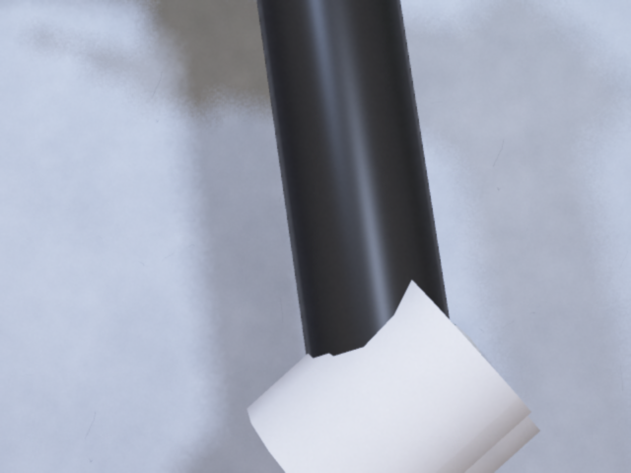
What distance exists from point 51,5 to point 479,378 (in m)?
0.511

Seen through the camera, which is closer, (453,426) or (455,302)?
(453,426)

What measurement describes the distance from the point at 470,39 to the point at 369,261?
409 mm

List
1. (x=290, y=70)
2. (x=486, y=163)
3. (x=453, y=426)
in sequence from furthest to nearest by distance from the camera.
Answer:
(x=486, y=163) → (x=290, y=70) → (x=453, y=426)

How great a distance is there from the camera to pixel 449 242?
2.842ft

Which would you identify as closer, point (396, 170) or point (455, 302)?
point (396, 170)

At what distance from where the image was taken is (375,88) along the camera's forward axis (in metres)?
0.505

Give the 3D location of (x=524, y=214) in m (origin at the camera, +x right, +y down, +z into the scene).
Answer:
(0.149, -0.016, 0.866)

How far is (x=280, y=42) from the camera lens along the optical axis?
516mm

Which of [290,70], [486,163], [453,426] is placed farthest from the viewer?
[486,163]

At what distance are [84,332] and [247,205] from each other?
0.488 ft

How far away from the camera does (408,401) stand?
476mm

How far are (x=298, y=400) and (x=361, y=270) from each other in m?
0.059

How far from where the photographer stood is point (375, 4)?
1.678 feet

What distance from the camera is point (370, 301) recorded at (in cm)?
49.1

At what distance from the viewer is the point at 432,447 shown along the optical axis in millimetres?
480

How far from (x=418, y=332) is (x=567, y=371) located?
16.39 inches

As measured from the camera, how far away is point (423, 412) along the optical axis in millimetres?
476

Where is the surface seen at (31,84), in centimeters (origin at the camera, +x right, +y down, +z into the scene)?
(-20.3, -10.9, 86.3)

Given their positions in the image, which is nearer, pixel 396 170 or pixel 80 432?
pixel 396 170

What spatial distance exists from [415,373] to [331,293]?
0.049 m

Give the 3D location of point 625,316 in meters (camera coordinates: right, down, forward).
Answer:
(0.222, 0.058, 0.868)

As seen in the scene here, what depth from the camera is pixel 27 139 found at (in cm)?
86.4
